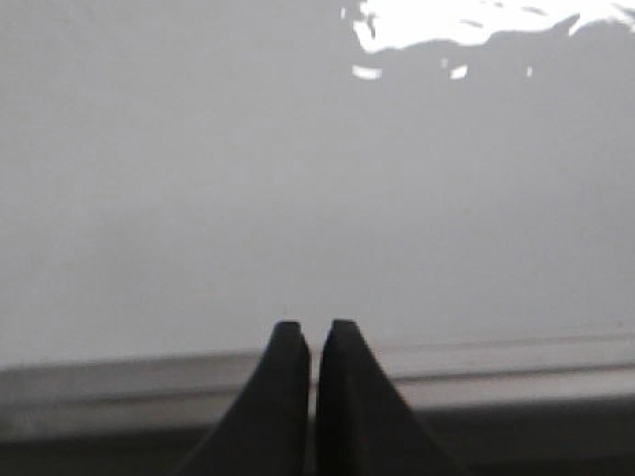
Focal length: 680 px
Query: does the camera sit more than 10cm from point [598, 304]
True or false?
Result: true
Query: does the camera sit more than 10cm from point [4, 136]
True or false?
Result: true
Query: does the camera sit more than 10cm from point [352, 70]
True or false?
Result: true
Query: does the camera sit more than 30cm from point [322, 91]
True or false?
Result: false
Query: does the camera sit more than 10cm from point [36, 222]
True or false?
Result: true
